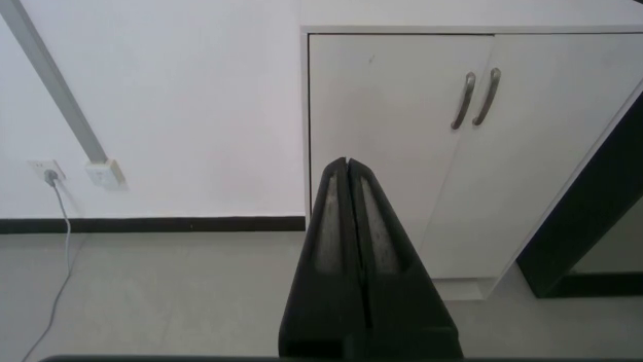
Looking from the camera, how much further away is the point at 46,308 than the point at 630,244? 13.6 cm
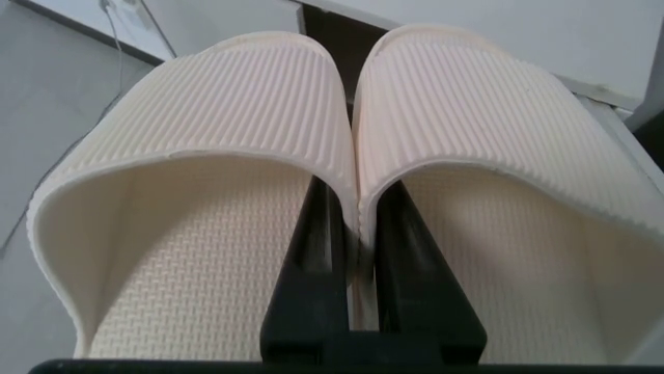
Looking from the camera, how much further away is the point at 55,311 than the point at 117,267? 83.5 cm
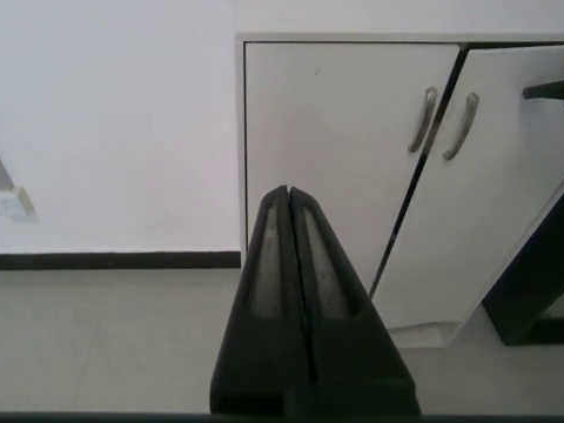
Looking from the camera, how much further away is the point at 150,91 than the point at 331,45? 32.4 cm
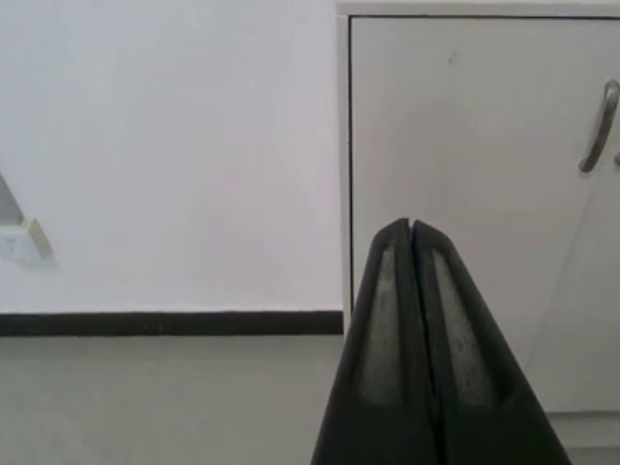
Looking from the camera, how much further away is the point at 204,364 than the point at 151,55? 34.1 cm
